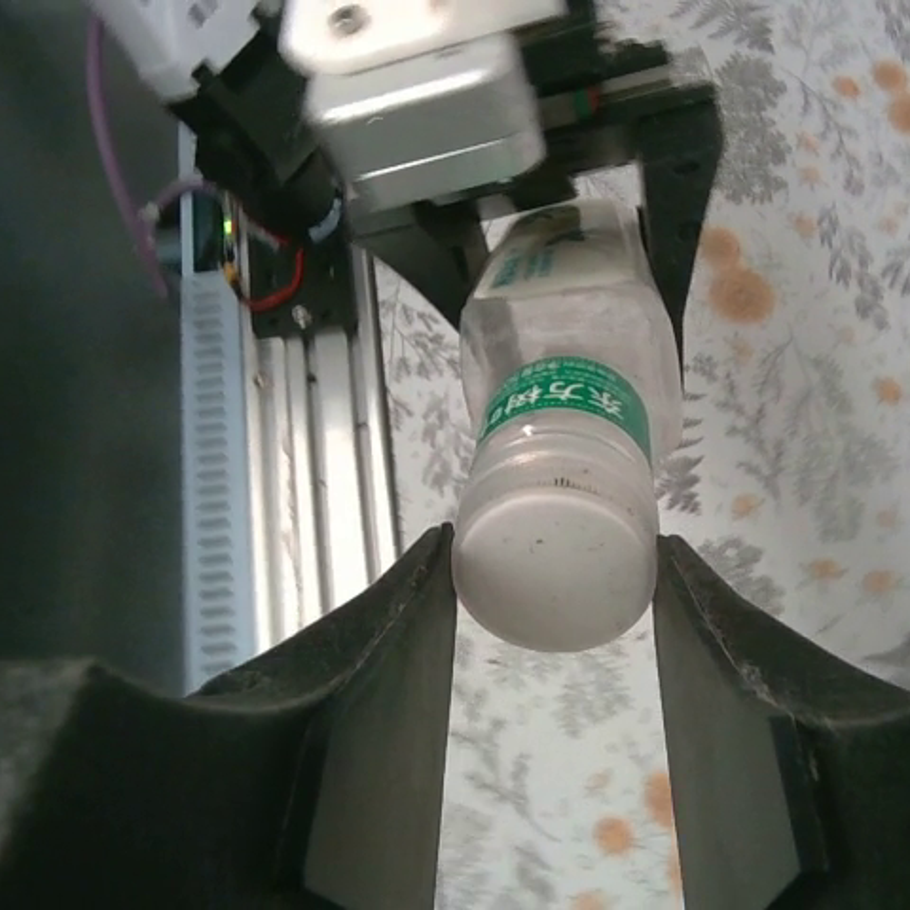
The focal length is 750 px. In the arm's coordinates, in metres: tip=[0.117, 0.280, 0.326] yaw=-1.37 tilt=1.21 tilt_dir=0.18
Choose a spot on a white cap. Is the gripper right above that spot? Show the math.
White cap: at (550, 571)
Where the gripper would land: (560, 547)
Error right in the picture ~ -0.001 m
Error up in the picture ~ -0.006 m
Picture right, in the arm's axes = (cos(yaw), sin(yaw)) = (cos(-1.37), sin(-1.37)) = (0.199, -0.980)
Picture up, in the arm's axes = (-sin(yaw), cos(yaw)) = (0.980, 0.199)
Move = error right * picture right + error up * picture up = -0.001 * (0.199, -0.980) + (-0.006) * (0.980, 0.199) = (-0.006, 0.000) m
Target = tip + move = (0.117, 0.280) + (-0.006, 0.000) = (0.111, 0.280) m
Distance to move = sqrt((-0.006)**2 + 0.000**2) = 0.006 m
Lined up (within 0.02 m)? 0.006 < 0.02, so yes
